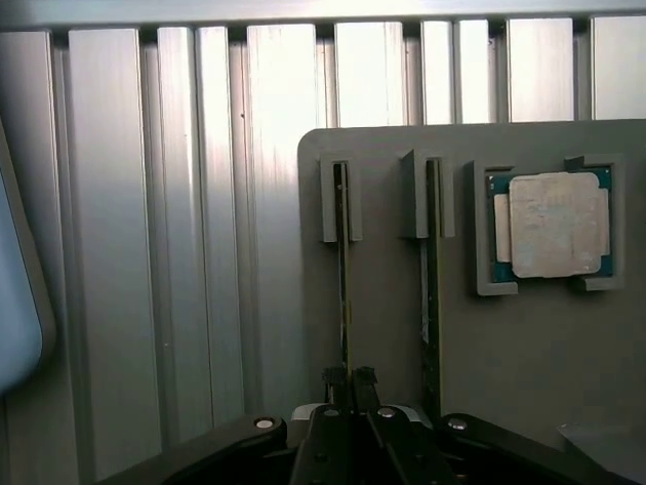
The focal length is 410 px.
[request] What's the camera depth reading for the square silver processor chip located at (554, 224)? In metres, please. Number only.
[reply] 0.167
[request] Estimate the distance that separates the spot at (257, 401) and the square silver processor chip located at (554, 224). In metres, please. Number only.
[reply] 0.152
[request] Estimate how far the grey holder located at (527, 345) lies from the spot at (120, 204) in the physical scene. In metres, please. Number only.
[reply] 0.197
